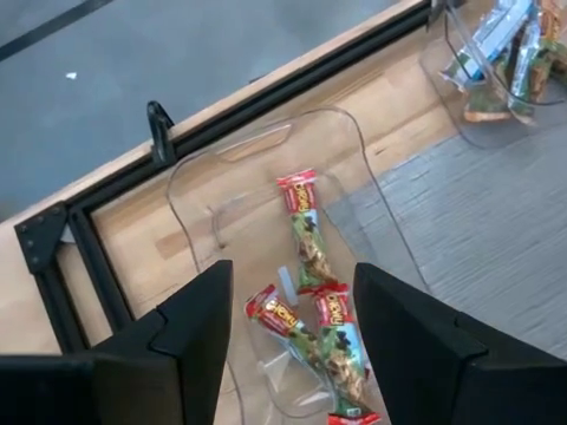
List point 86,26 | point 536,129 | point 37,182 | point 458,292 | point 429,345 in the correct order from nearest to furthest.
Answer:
point 429,345 → point 458,292 → point 536,129 → point 37,182 → point 86,26

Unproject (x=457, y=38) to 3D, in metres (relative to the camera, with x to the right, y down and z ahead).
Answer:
(0.202, -0.203, 0.454)

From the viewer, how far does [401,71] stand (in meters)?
0.450

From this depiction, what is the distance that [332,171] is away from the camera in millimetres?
420

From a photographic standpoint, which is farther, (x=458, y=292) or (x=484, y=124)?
(x=484, y=124)

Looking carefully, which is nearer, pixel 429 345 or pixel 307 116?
pixel 429 345

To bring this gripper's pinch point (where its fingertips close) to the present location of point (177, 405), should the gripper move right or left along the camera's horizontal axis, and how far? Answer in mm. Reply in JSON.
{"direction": "left", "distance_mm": 20}

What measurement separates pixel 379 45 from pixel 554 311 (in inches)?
13.14

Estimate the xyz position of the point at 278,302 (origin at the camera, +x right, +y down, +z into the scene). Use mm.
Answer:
(-5, 85, 358)

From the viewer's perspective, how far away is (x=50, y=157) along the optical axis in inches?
54.50

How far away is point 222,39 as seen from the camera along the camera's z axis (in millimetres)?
1473

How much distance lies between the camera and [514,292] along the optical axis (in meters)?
0.375

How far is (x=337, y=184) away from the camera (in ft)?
1.365

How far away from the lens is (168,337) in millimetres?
63

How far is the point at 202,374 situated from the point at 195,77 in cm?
150.0

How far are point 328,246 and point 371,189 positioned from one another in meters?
0.077

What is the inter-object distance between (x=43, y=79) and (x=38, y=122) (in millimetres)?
191

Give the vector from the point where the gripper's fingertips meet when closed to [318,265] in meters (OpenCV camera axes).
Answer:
(0.028, 0.031, 0.263)

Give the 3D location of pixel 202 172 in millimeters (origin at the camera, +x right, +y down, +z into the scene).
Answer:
(-92, -45, 429)

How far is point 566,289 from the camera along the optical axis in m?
0.373

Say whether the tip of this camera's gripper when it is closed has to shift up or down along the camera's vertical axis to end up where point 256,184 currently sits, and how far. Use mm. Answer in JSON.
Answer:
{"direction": "up", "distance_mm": 51}

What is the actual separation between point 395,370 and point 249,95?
0.394m

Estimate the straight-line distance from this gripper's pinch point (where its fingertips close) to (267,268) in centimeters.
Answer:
28.9

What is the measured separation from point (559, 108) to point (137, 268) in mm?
486

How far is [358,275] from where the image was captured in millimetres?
105

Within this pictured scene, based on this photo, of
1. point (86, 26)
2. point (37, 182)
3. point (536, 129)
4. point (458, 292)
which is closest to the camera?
point (458, 292)
